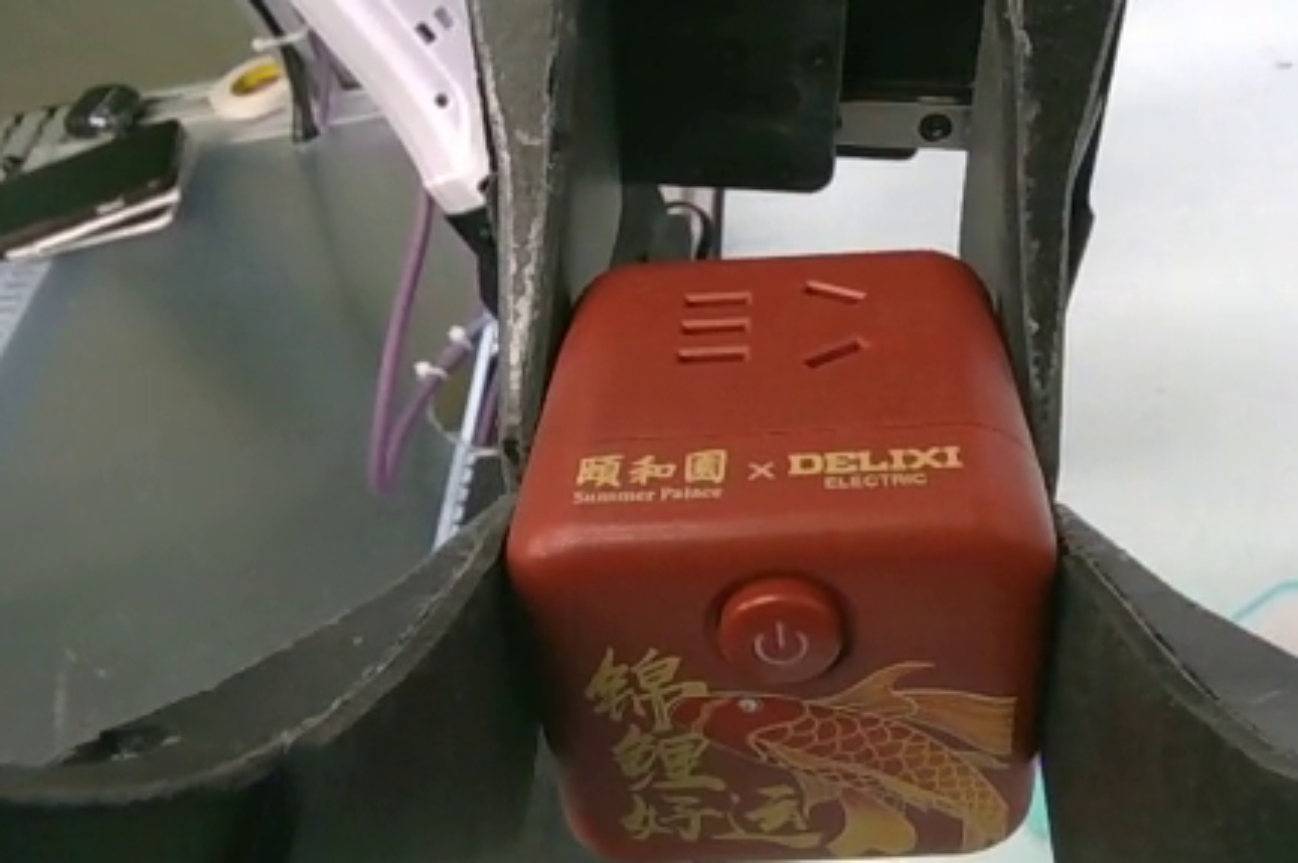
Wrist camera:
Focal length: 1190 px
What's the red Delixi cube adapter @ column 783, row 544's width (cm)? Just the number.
5.4
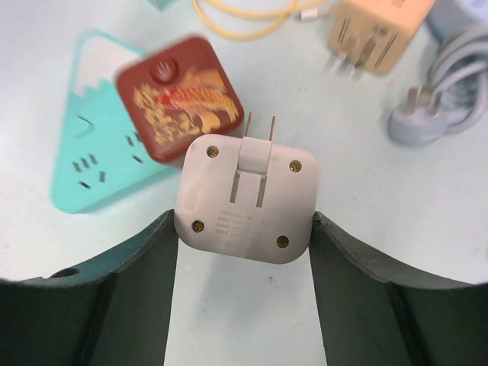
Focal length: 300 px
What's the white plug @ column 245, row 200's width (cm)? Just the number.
6.3
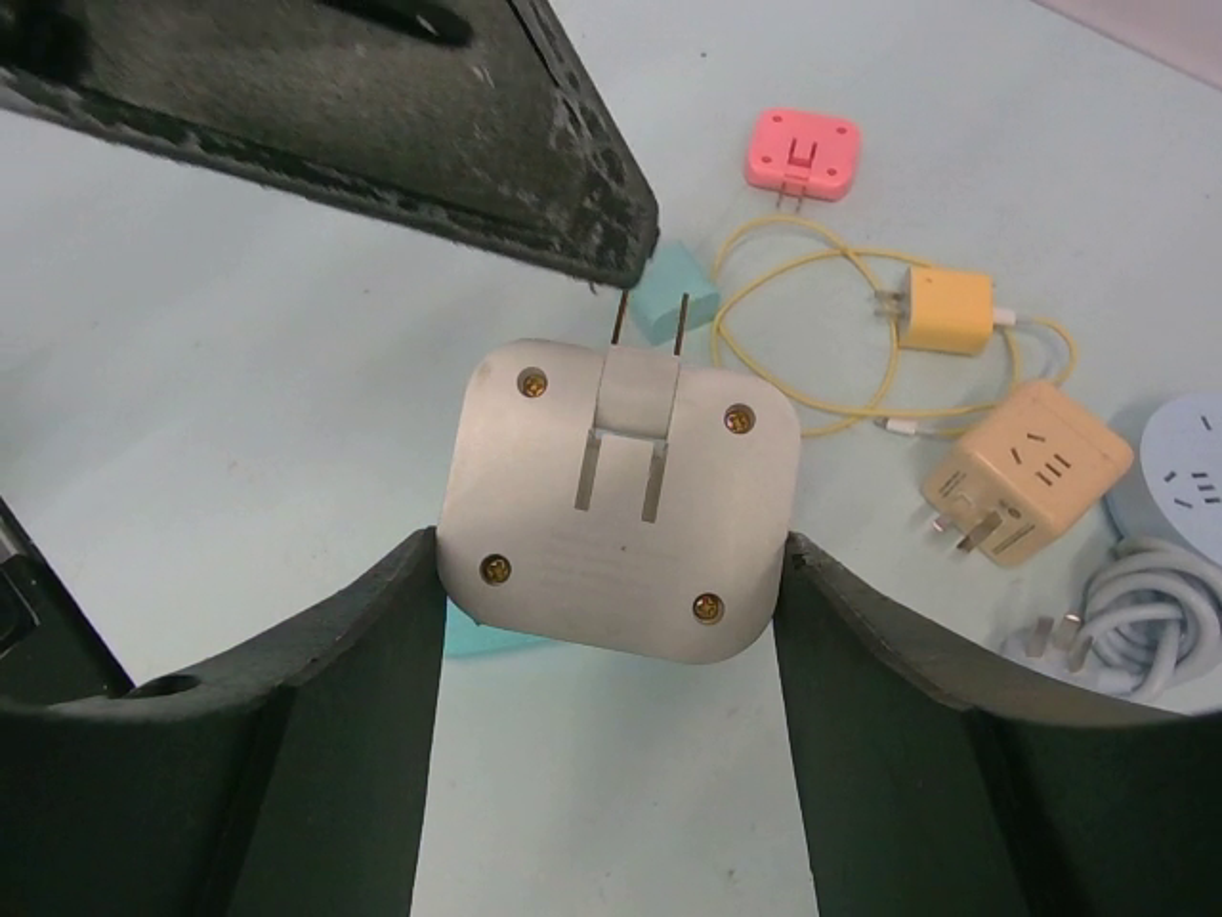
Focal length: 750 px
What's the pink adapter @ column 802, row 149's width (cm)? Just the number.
6.5
